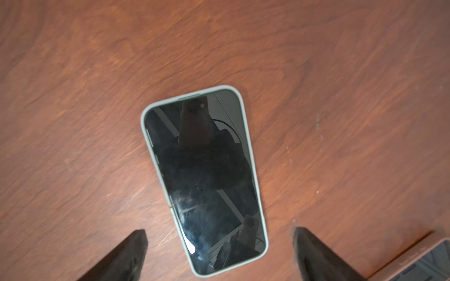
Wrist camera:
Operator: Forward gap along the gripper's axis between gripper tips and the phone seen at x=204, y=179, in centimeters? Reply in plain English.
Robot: Depth-wise, along the approach, the phone seen at x=204, y=179 lies in front of the fingers by 4.2 centimeters.
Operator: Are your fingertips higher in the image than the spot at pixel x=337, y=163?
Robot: No.
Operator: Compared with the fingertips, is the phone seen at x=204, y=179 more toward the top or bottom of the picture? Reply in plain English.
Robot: The phone seen at x=204, y=179 is closer to the top edge than the fingertips.
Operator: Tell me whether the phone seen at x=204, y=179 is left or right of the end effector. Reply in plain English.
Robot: To line up with the phone seen at x=204, y=179, the gripper must shift left.
